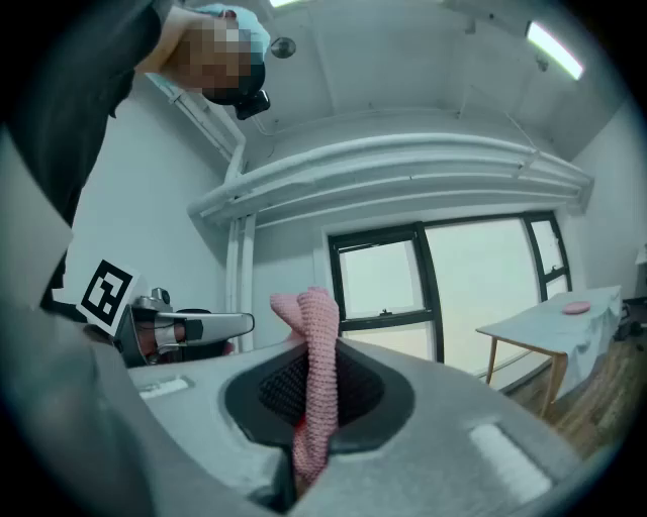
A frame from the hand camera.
[INFO] pixel (454, 284)-pixel (305, 141) closer to camera: Pixel (454, 284).
[INFO] measured depth of pixel (198, 265): 1.16 m.
[INFO] distance from camera to pixel (397, 199): 1.22 m.
[INFO] pixel (198, 265) / pixel (305, 141) distance: 1.76 m.
[INFO] spatial distance pixel (428, 139) to pixel (411, 339): 1.62 m.
[INFO] pixel (397, 199) / pixel (306, 203) distance: 0.82 m.
[INFO] more distant of pixel (428, 139) / pixel (306, 203): Pixel (306, 203).
